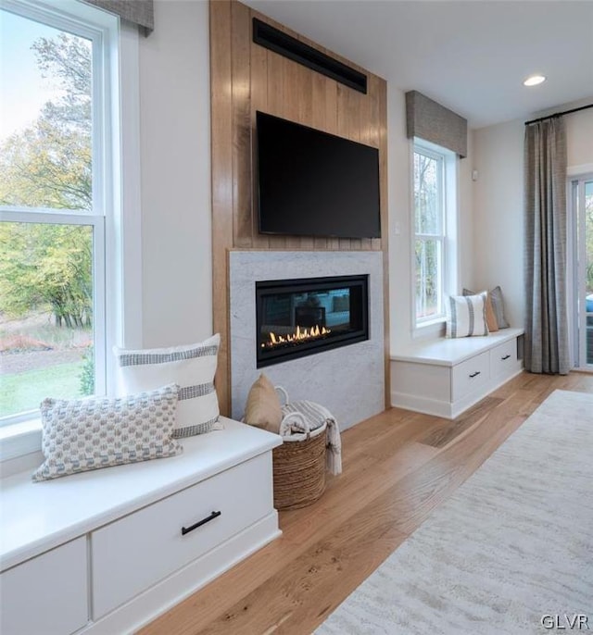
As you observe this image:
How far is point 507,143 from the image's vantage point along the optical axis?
4781 millimetres

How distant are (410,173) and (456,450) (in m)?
2.31

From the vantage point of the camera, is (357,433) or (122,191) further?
(357,433)

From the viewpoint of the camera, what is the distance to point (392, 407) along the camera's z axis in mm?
3645

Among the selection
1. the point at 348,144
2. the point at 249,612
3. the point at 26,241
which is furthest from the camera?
the point at 348,144

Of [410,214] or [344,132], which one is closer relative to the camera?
[344,132]

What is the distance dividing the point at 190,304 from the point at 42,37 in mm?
1259

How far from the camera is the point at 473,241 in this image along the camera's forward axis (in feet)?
16.7

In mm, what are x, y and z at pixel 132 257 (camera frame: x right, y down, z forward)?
(-738, -268, 2020)

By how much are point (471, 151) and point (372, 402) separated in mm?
3227

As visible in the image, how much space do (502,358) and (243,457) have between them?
11.0ft

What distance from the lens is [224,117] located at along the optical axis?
238 centimetres

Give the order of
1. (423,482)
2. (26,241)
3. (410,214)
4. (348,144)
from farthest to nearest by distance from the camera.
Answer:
(410,214), (348,144), (423,482), (26,241)

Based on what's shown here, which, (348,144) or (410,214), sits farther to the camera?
(410,214)

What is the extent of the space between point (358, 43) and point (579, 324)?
351cm

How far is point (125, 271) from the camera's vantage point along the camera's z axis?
2.00 metres

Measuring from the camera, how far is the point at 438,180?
4.63 metres

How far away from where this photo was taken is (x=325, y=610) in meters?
1.51

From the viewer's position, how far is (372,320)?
3.42 meters

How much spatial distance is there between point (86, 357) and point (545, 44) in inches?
139

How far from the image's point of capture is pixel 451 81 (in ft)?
12.0

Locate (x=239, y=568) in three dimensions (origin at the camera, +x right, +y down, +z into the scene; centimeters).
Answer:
(-22, 97, 173)

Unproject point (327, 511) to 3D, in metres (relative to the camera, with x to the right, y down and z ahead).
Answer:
(0.15, 0.91, 2.11)
